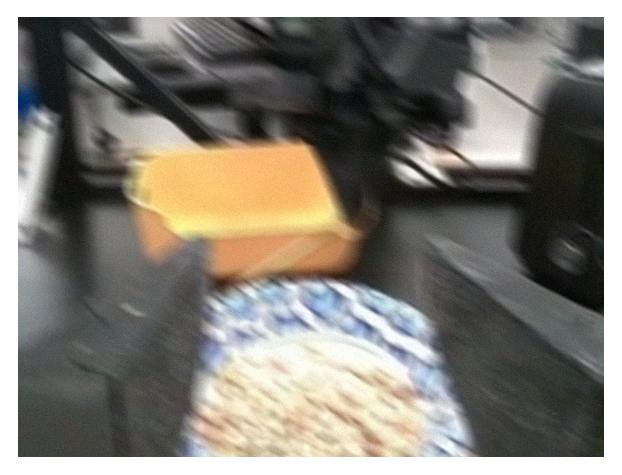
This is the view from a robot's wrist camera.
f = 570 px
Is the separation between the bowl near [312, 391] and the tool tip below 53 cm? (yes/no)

yes

